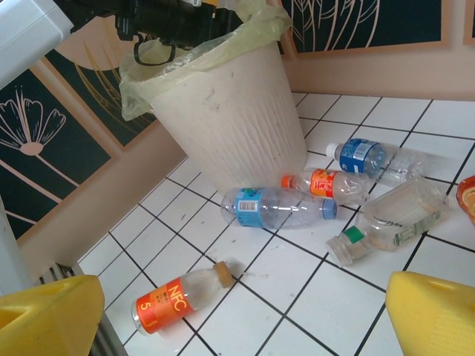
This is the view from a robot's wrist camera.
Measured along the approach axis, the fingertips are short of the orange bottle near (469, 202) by 0.24 m.
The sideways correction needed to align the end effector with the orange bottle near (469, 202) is 0.28 m to the right.
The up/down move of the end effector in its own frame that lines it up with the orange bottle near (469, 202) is 0.11 m down.
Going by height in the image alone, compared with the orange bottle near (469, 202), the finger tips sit lower.
